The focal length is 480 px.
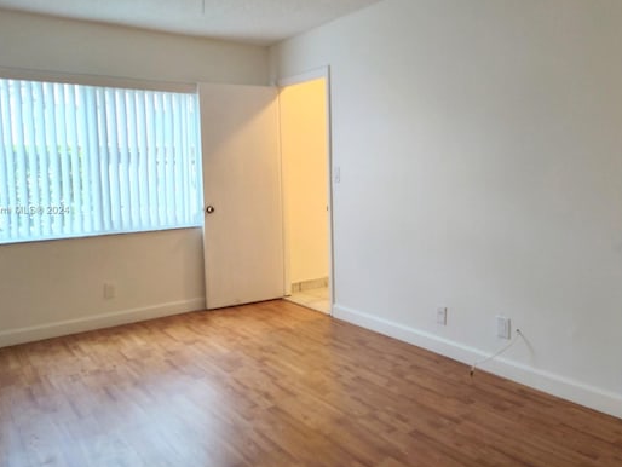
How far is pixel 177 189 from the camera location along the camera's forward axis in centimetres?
439

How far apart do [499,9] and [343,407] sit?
247 centimetres

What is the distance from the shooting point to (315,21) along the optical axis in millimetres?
3946

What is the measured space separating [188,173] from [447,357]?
275 centimetres

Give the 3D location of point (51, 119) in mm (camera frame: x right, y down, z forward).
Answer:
(-2044, -901, 3671)

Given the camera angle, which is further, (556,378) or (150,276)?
(150,276)

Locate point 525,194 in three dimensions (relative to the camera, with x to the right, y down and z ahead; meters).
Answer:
(1.24, -0.23, 2.78)

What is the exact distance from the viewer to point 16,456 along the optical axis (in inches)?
87.1

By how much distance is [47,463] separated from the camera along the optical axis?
7.07 feet

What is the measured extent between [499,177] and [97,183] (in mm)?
3105

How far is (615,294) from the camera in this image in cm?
247

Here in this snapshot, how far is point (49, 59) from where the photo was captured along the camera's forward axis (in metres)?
3.65

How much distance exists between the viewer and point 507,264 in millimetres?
2922

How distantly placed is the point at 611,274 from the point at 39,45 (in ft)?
13.7

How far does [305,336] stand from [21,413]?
1.93 meters

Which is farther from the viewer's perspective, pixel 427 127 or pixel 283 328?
pixel 283 328

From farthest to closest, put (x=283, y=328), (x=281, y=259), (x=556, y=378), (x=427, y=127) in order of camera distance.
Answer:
(x=281, y=259), (x=283, y=328), (x=427, y=127), (x=556, y=378)

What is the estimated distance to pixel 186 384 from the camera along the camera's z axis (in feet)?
9.68

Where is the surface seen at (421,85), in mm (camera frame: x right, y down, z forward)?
(776, -1041, 3312)

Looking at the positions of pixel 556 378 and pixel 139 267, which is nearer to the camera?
pixel 556 378

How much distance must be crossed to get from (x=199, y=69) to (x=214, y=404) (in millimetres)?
3073

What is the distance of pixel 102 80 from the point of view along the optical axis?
385 cm

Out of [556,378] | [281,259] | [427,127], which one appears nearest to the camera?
[556,378]
